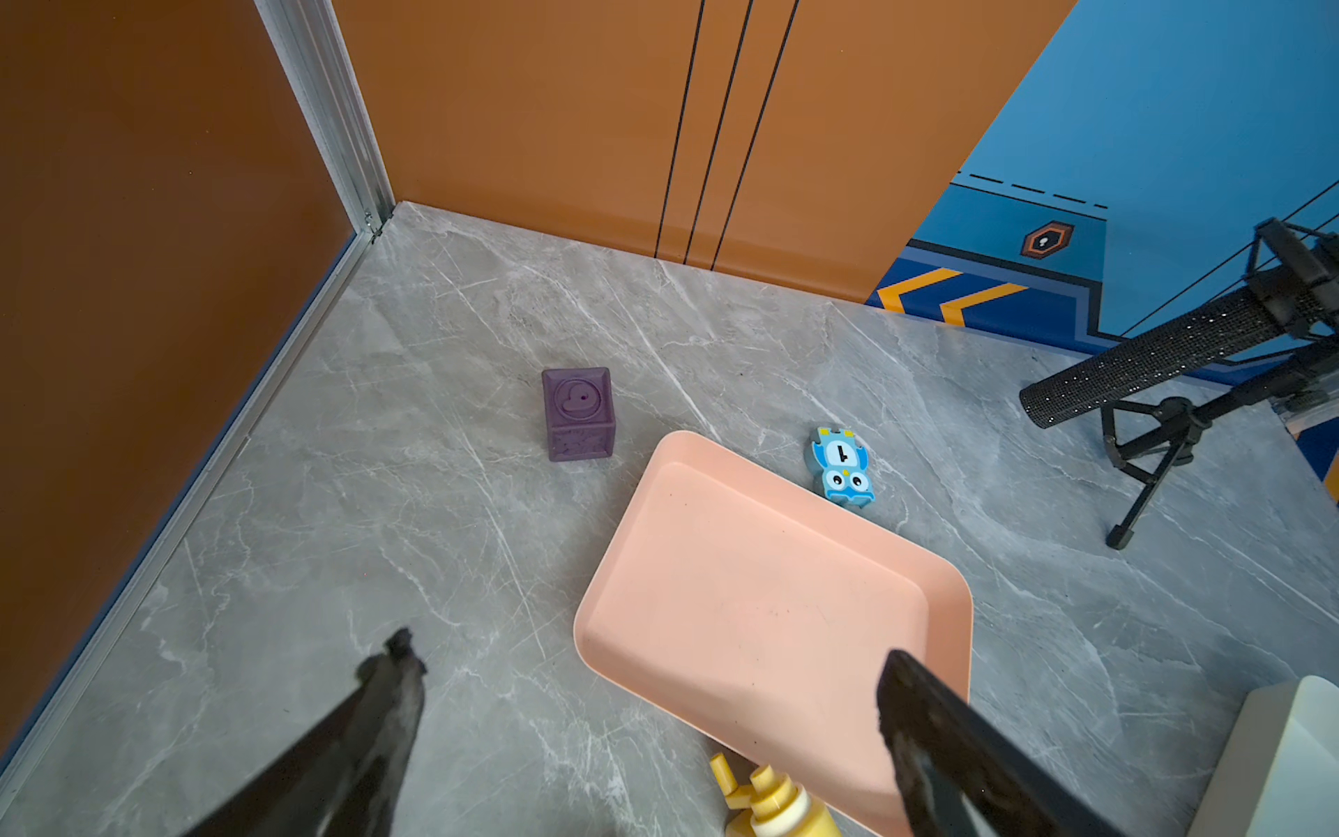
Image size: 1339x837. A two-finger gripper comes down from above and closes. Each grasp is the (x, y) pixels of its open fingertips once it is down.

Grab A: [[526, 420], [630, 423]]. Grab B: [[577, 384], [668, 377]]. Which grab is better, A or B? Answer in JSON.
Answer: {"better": "A", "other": "finger_hits_object"}

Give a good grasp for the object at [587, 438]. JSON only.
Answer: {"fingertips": [[534, 422], [621, 415]]}

